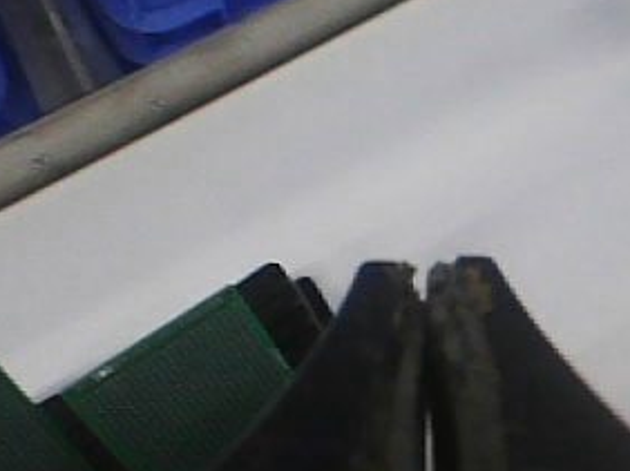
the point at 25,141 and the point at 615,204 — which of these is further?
the point at 25,141

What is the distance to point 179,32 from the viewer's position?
50.6cm

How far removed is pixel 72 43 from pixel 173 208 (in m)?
0.09

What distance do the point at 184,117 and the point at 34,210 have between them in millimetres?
79

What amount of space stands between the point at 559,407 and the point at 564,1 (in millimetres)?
456

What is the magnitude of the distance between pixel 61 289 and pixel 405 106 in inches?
6.66

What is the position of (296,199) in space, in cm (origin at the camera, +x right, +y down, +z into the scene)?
(-0.8, -1.6, 48.7)

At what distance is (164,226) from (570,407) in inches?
16.27

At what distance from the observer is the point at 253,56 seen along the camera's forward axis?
52.0 centimetres

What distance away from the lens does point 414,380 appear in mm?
108

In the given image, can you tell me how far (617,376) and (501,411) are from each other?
0.34m

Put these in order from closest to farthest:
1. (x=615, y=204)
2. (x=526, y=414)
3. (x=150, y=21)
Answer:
(x=526, y=414)
(x=615, y=204)
(x=150, y=21)

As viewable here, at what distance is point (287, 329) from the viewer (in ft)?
1.37

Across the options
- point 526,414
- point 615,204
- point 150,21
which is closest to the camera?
point 526,414

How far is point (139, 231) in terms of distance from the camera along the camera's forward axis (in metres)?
0.49

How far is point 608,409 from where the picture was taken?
0.291ft

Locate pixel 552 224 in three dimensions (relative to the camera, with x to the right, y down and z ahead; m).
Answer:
(0.099, -0.004, 0.455)

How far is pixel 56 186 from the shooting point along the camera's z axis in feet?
1.69

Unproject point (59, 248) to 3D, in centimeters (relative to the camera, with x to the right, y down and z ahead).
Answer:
(-11.1, 0.5, 49.8)

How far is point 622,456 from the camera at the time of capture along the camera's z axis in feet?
0.26

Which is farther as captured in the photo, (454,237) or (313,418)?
(454,237)

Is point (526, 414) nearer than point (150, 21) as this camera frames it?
Yes

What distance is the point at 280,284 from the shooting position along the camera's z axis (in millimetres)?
426
